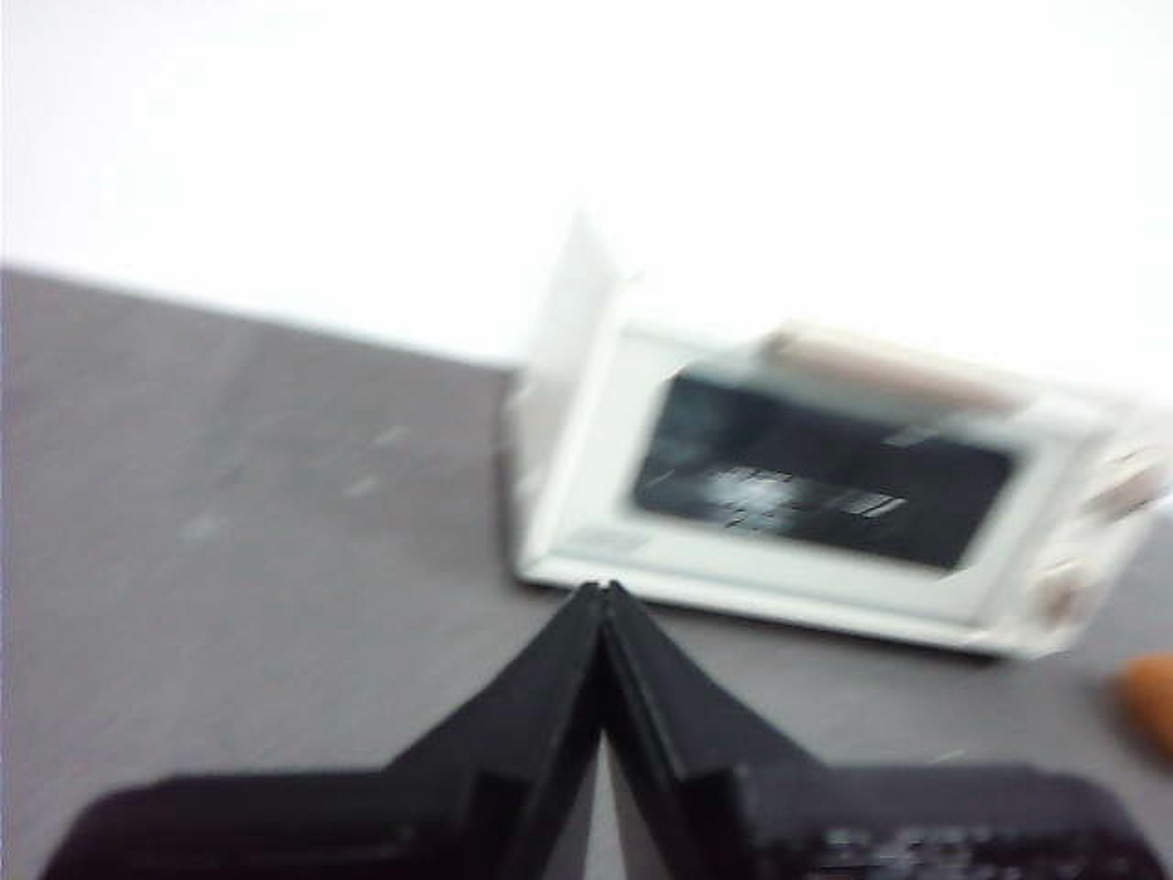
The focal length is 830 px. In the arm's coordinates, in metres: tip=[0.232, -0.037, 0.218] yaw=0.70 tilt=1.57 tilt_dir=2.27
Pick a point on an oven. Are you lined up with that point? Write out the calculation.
Oven: at (825, 486)
Spot straight below the gripper: below the picture
Offset right in the picture ≈ 0.152 m
Offset up in the picture ≈ 0.315 m
Picture right, in the arm's axes = (cos(yaw), sin(yaw)) = (cos(0.70), sin(0.70)) = (0.765, 0.644)
Picture up, in the arm's axes = (-sin(yaw), cos(yaw)) = (-0.644, 0.765)
Move = offset right × picture right + offset up × picture up = 0.152 × (0.765, 0.644) + 0.315 × (-0.644, 0.765) = (-0.087, 0.339) m
Goal = tip + move = (0.232, -0.037) + (-0.087, 0.339) = (0.145, 0.302) m
Distance to move = √((-0.087)² + 0.339²) = 0.350 m
Lined up (within 0.02 m)? 0.350 ≥ 0.02, so no
